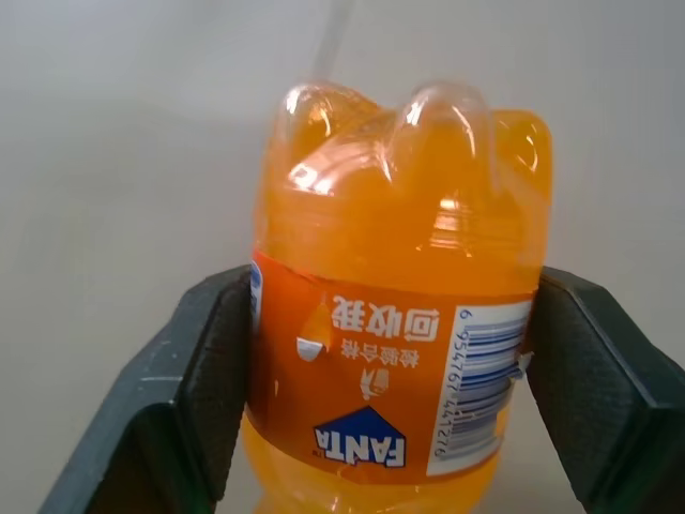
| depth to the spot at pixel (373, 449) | 7.5 centimetres |
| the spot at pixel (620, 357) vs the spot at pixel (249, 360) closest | the spot at pixel (620, 357) |
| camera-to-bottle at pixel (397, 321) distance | 7.0 centimetres |
